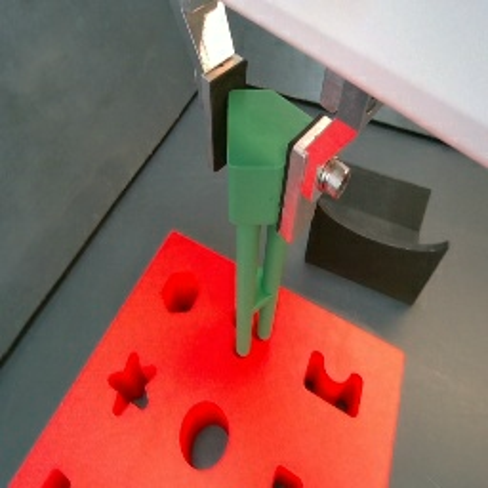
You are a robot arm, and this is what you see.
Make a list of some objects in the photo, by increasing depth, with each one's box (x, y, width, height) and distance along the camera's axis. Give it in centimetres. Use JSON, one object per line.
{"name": "red shape sorting board", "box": [11, 233, 393, 255], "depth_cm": 22.0}
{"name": "black curved plastic block", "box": [305, 166, 143, 139], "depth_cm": 28.4}

